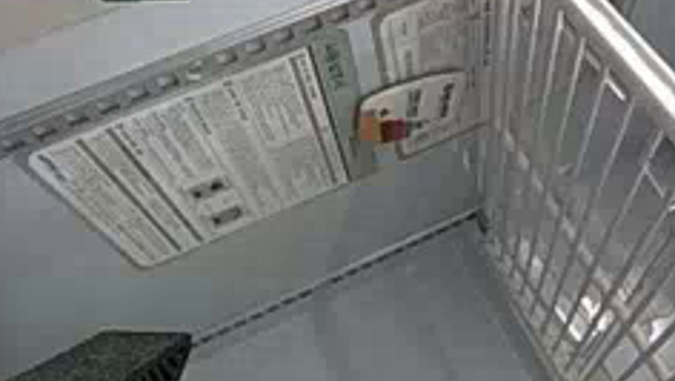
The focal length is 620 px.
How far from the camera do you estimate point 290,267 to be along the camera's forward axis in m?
0.482

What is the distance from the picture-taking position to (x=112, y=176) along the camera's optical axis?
331 millimetres

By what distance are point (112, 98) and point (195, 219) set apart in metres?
0.117

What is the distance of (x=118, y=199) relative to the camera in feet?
1.135

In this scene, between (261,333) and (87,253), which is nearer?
(87,253)

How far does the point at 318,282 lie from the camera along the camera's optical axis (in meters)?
0.517

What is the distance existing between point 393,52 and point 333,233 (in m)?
0.173

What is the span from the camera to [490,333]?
510 millimetres

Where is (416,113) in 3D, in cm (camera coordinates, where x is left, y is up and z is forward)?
(-4.8, 4.6, 36.8)

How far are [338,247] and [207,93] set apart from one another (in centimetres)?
21.1

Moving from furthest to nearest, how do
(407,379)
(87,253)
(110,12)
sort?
1. (407,379)
2. (87,253)
3. (110,12)

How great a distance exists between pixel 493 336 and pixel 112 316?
0.946 feet

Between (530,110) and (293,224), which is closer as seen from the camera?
(530,110)

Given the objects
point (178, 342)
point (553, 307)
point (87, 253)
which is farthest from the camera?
point (553, 307)

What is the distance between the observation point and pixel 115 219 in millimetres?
359

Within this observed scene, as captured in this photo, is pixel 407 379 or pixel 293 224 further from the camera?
pixel 407 379

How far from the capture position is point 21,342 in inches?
16.67

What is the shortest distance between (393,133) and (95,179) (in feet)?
0.537

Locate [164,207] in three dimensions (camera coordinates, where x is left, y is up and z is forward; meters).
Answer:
(0.096, -0.009, 0.366)

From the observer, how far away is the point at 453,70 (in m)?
0.357

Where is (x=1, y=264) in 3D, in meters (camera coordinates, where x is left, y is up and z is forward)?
(0.176, -0.039, 0.353)

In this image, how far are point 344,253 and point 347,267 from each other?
0.028 m

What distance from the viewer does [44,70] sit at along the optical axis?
26.6cm
